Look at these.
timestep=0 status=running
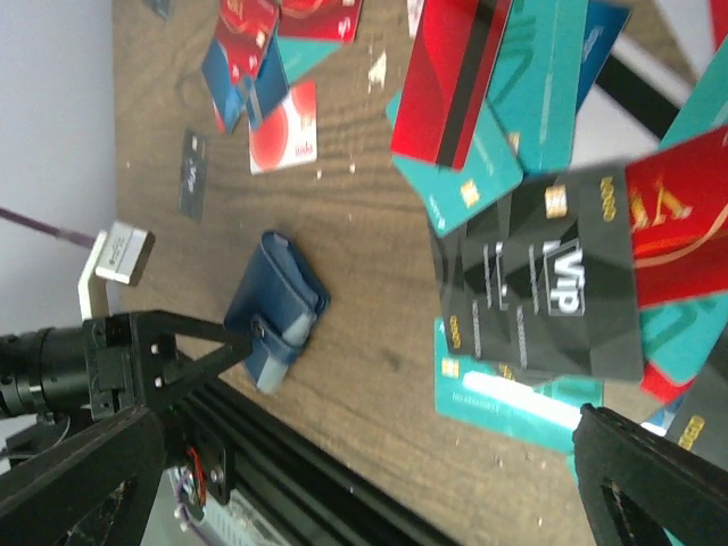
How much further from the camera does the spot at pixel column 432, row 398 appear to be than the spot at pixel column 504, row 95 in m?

Roughly 0.046 meters

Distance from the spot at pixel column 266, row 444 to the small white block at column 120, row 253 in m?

Roughly 0.204 meters

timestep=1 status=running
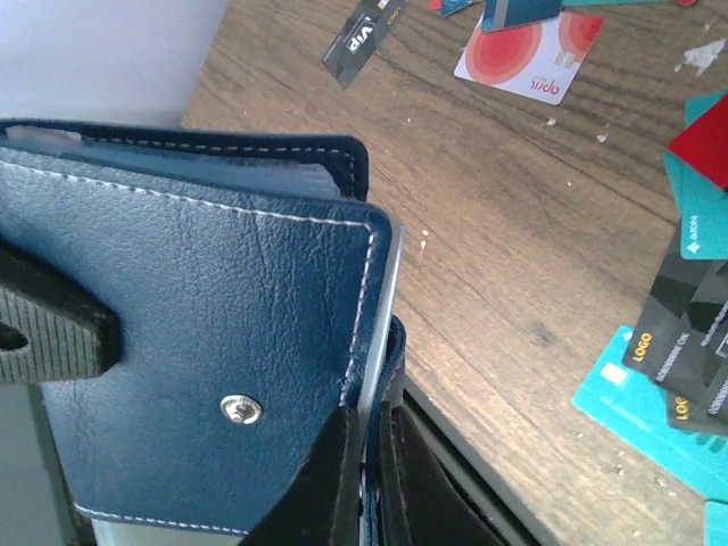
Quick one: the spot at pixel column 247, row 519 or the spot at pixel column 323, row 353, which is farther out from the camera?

The spot at pixel column 247, row 519

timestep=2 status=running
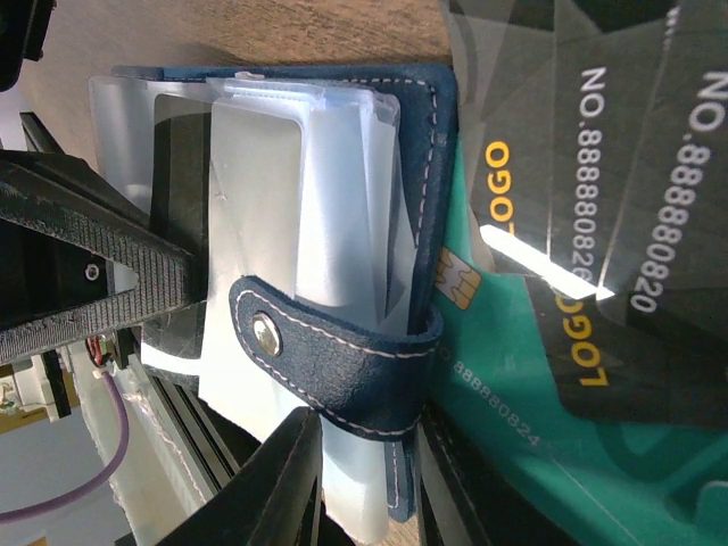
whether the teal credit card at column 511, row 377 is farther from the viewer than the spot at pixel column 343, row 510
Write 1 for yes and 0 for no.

0

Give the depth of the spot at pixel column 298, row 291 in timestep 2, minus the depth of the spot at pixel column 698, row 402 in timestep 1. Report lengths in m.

-0.123 meters

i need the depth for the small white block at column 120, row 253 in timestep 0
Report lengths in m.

Roughly 0.313 meters

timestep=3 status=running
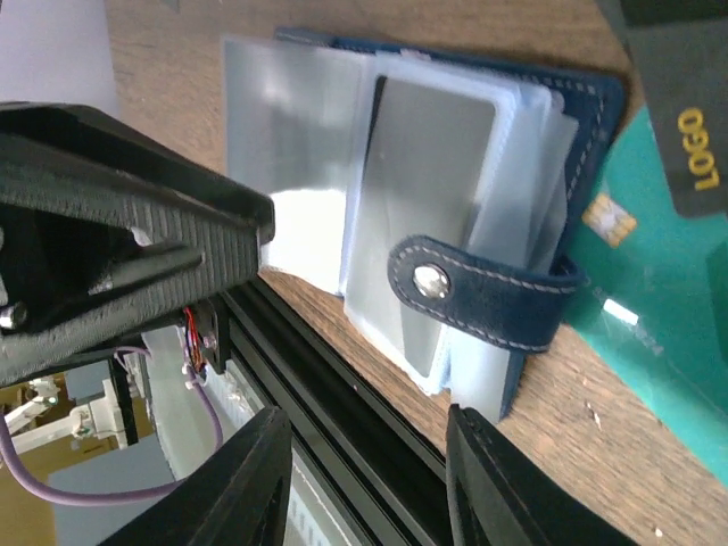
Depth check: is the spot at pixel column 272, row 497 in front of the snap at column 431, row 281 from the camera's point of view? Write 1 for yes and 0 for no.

1

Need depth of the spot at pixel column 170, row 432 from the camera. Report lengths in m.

Roughly 0.707 meters

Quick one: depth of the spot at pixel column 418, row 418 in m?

Roughly 0.179 meters

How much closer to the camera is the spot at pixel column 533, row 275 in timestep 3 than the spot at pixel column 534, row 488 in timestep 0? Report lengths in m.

0.106 meters

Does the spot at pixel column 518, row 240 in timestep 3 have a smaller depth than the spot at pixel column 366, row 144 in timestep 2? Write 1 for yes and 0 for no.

0

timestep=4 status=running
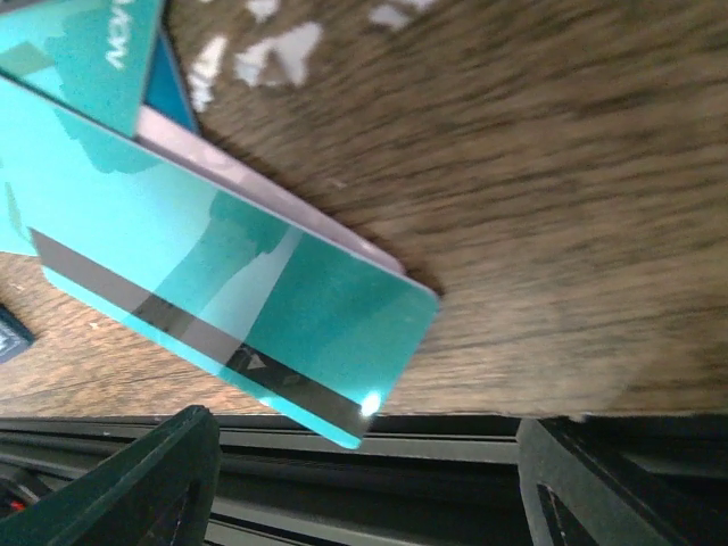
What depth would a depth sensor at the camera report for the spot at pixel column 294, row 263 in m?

Roughly 0.071 meters

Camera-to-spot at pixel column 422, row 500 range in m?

Roughly 0.117 meters

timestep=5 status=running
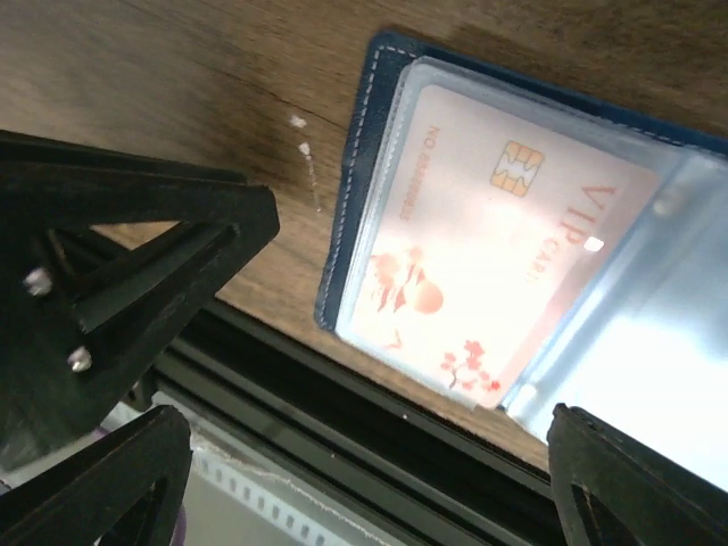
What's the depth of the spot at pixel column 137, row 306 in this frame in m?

Roughly 0.118 meters

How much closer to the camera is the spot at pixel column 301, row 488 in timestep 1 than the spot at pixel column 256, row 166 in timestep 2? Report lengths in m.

0.040 meters

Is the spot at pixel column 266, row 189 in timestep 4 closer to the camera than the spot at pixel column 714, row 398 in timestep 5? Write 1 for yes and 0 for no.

1

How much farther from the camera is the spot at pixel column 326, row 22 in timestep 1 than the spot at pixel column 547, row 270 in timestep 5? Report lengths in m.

0.311 meters

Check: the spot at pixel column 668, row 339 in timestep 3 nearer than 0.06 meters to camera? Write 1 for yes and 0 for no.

0

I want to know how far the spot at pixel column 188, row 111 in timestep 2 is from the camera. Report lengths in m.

Roughly 0.118 meters

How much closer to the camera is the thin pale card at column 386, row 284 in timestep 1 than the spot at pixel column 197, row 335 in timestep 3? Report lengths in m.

0.323 meters

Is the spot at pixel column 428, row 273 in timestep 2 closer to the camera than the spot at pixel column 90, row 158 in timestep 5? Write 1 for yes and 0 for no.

1

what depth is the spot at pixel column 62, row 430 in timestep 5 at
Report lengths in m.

Roughly 0.100 meters

